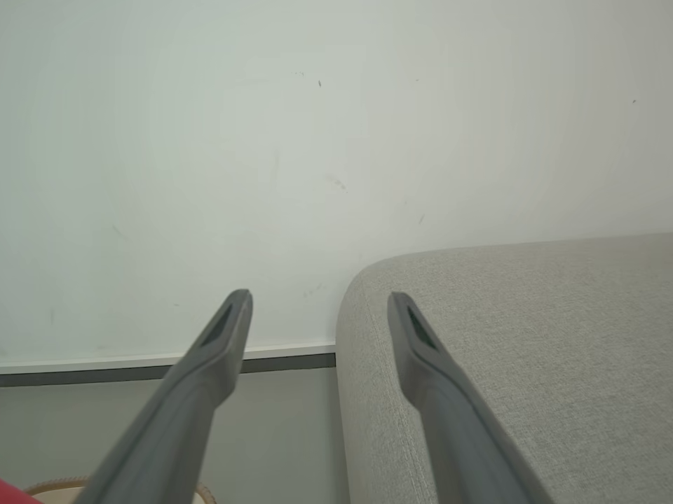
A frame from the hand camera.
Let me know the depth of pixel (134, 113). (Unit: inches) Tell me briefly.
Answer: The distance from the camera to pixel (134, 113) is 22 inches.
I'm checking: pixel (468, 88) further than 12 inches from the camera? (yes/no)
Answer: Yes.
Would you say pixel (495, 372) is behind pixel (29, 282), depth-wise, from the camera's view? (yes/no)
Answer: No.
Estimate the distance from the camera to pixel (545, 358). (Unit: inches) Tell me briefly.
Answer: Judging by eye, pixel (545, 358) is 11 inches from the camera.
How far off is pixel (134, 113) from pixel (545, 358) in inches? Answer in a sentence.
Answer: The direct distance between pixel (545, 358) and pixel (134, 113) works out to 27 inches.
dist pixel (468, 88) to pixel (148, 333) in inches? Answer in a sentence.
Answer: Pixel (148, 333) lies at a distance from pixel (468, 88) of about 32 inches.
